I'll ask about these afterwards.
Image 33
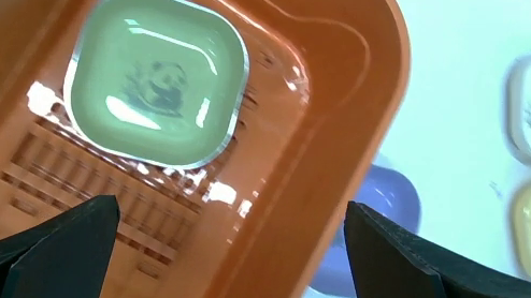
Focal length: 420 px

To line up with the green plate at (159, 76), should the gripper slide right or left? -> Left.
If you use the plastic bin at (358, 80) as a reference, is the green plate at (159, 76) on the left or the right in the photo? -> Left.
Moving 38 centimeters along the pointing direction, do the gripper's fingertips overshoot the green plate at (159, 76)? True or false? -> True.
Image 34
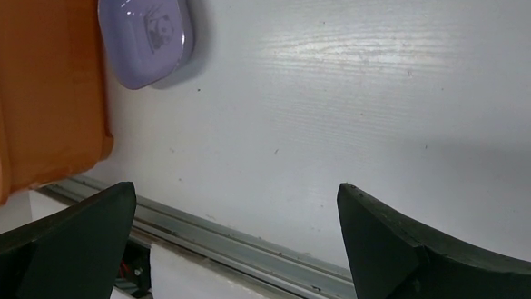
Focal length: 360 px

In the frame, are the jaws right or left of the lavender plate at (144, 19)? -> Right.
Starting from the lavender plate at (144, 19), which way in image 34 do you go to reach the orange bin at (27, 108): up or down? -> Down.
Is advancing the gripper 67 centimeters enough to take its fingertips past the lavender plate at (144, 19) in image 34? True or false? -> True.
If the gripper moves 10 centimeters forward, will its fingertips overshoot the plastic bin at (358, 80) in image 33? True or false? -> False.
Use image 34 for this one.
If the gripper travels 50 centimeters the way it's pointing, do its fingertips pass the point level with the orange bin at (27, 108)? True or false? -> True.
